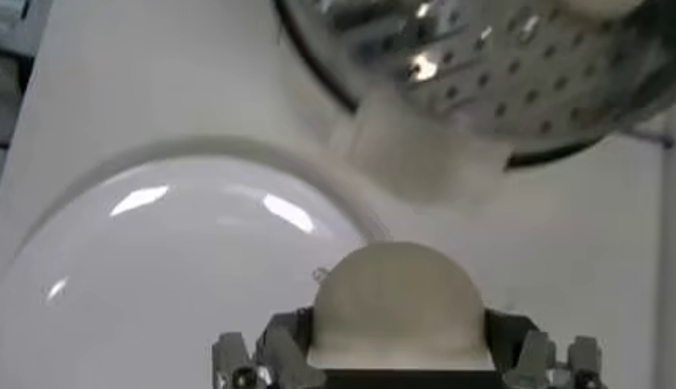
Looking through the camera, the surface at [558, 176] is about 489 millimetres away.
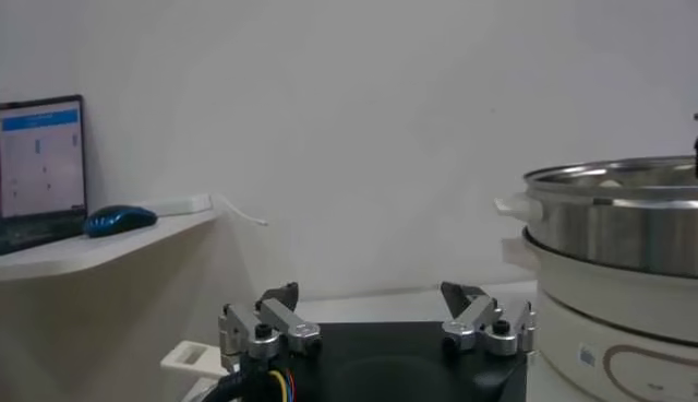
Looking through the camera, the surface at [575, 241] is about 331 millimetres away.
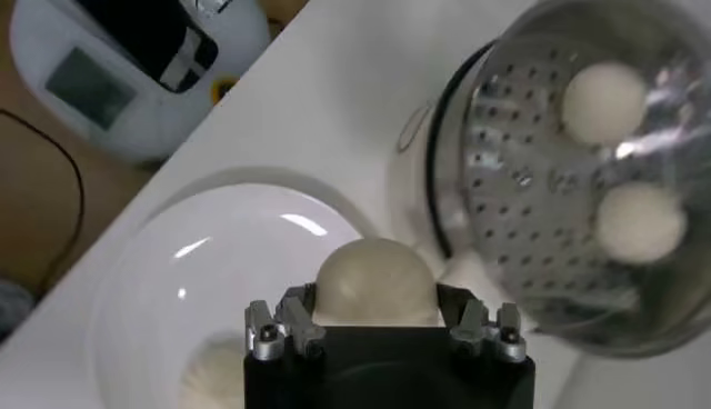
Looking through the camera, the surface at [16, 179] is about 1010 millimetres away.
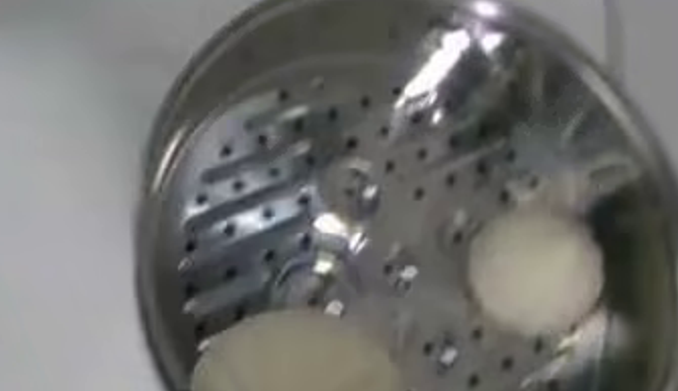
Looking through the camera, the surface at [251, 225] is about 387 millimetres away.
